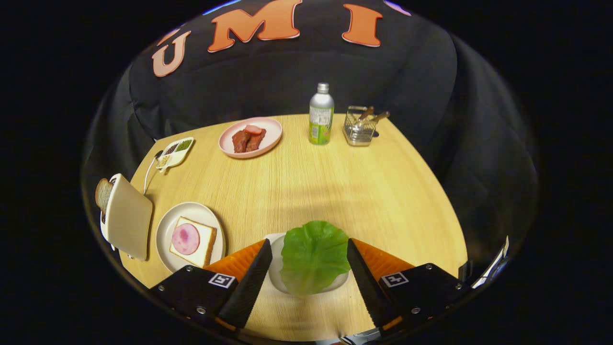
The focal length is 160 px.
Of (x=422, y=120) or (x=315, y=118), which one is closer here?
(x=315, y=118)

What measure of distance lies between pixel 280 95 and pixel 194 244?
623 millimetres

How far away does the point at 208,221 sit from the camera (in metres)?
0.26

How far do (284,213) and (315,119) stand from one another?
261mm

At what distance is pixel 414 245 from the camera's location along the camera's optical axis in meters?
0.24

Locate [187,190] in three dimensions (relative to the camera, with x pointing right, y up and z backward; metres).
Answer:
(-0.328, -0.037, -0.321)

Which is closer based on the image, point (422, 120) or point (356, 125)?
point (356, 125)

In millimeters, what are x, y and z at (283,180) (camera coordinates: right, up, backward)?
(-62, -5, -351)

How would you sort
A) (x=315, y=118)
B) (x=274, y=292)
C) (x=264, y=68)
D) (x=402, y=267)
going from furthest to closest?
(x=264, y=68) → (x=315, y=118) → (x=274, y=292) → (x=402, y=267)

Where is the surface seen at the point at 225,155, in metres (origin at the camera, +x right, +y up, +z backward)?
(-0.254, 0.079, -0.412)

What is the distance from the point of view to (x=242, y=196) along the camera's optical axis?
0.32 meters

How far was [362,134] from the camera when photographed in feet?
1.30

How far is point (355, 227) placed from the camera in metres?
0.27

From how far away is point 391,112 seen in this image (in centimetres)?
58.1

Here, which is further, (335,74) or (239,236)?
(335,74)

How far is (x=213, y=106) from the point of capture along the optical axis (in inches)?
21.19

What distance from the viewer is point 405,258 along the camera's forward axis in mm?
222

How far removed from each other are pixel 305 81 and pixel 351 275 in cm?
67.1

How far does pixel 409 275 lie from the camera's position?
0.202ft

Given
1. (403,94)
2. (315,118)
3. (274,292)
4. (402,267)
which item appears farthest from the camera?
(403,94)

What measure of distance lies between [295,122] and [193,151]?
0.39 meters

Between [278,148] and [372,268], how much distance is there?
0.41 meters

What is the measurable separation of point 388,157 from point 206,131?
26.77 inches
